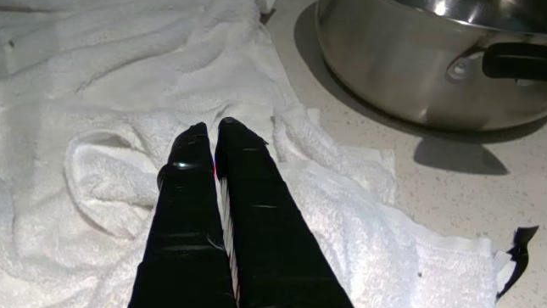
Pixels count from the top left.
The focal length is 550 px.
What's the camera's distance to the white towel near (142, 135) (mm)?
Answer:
398 millimetres.
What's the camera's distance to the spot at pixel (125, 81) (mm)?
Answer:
472 millimetres.
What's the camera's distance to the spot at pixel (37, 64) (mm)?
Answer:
452 millimetres.
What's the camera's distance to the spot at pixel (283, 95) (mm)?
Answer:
503 millimetres.
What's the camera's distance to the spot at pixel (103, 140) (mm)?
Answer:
398 millimetres.
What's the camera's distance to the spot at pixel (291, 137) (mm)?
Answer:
432 millimetres.
